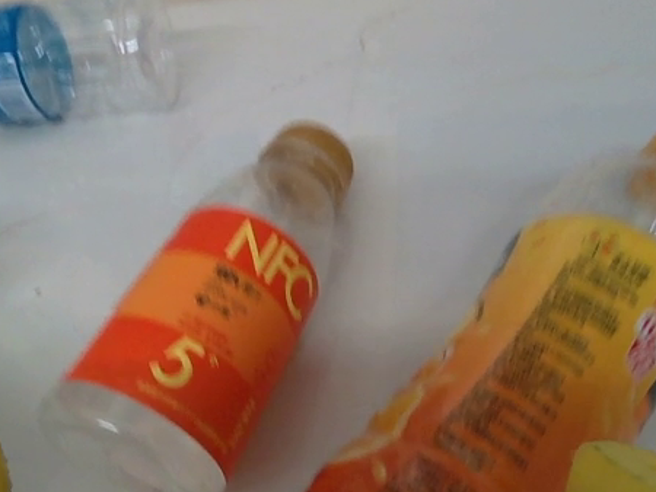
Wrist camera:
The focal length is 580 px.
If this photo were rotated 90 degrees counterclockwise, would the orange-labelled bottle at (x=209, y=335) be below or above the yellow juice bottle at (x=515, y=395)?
below
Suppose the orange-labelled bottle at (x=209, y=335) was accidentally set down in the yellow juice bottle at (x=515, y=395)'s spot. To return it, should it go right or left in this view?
left
